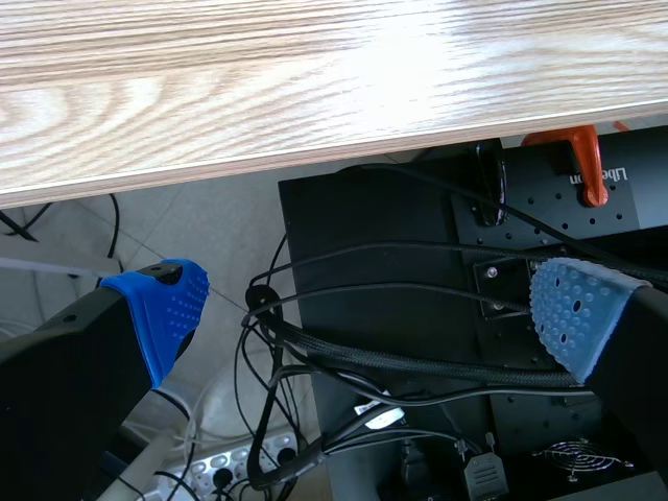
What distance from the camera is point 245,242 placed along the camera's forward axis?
2.682 feet

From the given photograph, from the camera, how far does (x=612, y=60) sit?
0.166 m

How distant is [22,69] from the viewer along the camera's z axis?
0.137 m

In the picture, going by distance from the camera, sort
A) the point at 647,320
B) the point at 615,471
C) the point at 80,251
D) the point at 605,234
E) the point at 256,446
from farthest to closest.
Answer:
the point at 80,251 > the point at 256,446 > the point at 605,234 > the point at 615,471 > the point at 647,320

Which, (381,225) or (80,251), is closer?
(381,225)

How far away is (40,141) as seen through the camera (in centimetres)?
13.6

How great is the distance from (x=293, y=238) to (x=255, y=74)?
225 mm

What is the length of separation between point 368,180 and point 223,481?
67.0 centimetres

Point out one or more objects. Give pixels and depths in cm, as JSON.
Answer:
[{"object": "table", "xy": [312, 74], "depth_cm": 15.0}]

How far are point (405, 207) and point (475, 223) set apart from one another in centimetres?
6.6

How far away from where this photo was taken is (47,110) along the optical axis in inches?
5.40

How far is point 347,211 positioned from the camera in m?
0.374

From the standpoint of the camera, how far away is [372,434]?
33.8cm

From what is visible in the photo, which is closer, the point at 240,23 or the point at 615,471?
the point at 240,23

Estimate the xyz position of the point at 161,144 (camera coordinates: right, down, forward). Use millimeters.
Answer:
(-61, -40, 141)

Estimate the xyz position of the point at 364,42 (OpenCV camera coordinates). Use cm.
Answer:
(1.0, -8.2, 15.3)

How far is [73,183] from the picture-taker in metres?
0.136

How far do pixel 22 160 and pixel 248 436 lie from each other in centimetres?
75.9
